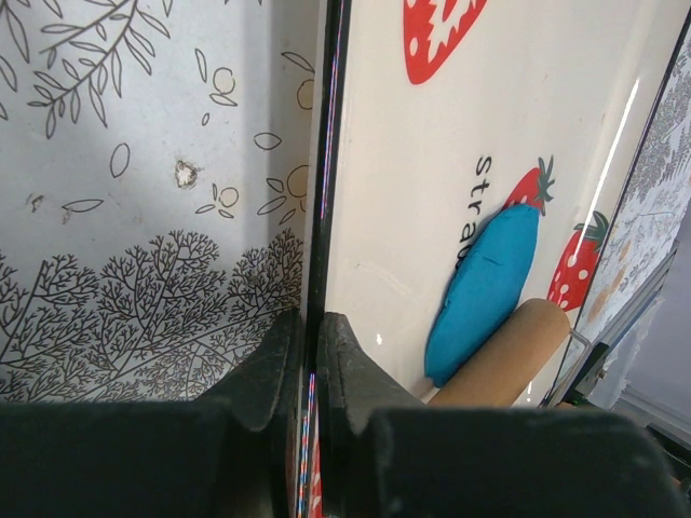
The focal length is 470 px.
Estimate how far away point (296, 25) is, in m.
0.115
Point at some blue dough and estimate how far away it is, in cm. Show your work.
Pixel: (488, 281)
Edges: (434, 384), (531, 207)
Size in the image = sqrt((531 - 434)**2 + (384 - 207)**2) = 202 px
Physical size ~ 10.3 cm
Distance from the camera = focal length * physical size / size in the image = 470 * 10.3 / 202 = 24.0 cm
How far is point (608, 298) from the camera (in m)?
0.451
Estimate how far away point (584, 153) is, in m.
0.265
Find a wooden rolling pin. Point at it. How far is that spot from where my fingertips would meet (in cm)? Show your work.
Where the fingertips would meet: at (314, 322), depth ~ 14.9 cm
Wooden rolling pin: at (488, 383), depth ~ 23.3 cm
Ahead = object depth - fingertip depth = 23.3 - 14.9 = 8.4 cm
Right of the fingertips ~ 8.7 cm
Down from the fingertips ~ 4.2 cm
Distance = sqrt(ahead**2 + right**2 + down**2) = sqrt(8.4**2 + 8.7**2 + 4.2**2) = 12.8 cm
